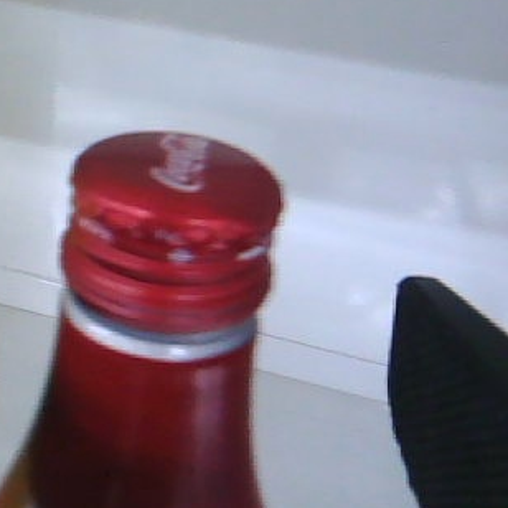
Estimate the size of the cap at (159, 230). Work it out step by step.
Actual span ≈ 2.4 cm
Edge pixels: (71, 219), (269, 244)
Span in the image = √((269 − 71)² + (244 − 219)²) = 200 px
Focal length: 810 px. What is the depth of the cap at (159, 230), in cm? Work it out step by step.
Depth = focal length × actual span / span in the image = 810 × 2.4 / 200 = 9.7 cm
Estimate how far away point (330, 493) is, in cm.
31.5
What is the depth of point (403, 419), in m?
0.113
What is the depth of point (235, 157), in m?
0.109
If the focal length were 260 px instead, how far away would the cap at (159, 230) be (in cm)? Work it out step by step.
Depth = focal length × actual span / span in the image = 260 × 2.4 / 200 = 3.1 cm
